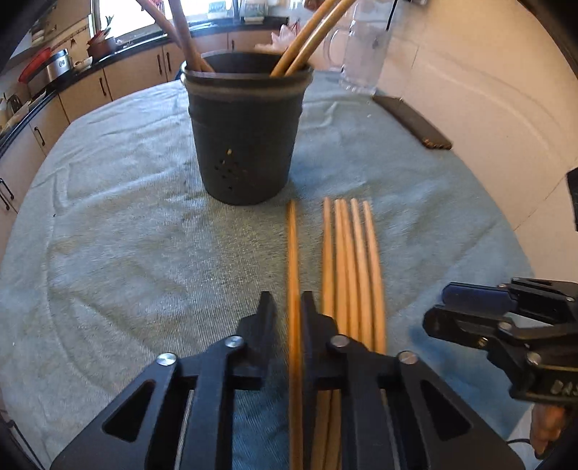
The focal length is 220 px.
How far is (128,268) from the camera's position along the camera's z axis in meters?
0.128

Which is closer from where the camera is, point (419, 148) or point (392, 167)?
point (392, 167)

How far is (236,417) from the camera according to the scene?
9.1cm

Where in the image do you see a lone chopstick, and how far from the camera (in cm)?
[293, 253], 14.6 cm

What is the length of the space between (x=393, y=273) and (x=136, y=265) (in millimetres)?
185

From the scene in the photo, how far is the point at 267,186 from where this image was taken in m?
0.160

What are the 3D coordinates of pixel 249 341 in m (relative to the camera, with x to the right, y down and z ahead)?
(-0.015, 0.040, 0.082)

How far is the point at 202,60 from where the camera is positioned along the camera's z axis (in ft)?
0.317

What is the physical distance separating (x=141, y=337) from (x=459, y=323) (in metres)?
0.182

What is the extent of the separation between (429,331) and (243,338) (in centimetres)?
10.1

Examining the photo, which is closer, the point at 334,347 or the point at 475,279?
the point at 334,347

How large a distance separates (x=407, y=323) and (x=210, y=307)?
13.0 cm

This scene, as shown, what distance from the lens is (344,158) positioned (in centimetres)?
21.4

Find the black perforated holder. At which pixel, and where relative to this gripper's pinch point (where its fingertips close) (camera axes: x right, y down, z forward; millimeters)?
(245,134), offset (-23, -95, -17)

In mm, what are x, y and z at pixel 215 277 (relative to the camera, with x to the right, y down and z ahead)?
(-45, 23, 135)

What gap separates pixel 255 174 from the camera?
14.4 cm

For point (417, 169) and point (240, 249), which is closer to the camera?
point (240, 249)

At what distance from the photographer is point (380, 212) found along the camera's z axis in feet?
0.588

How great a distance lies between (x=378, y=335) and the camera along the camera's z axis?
119mm
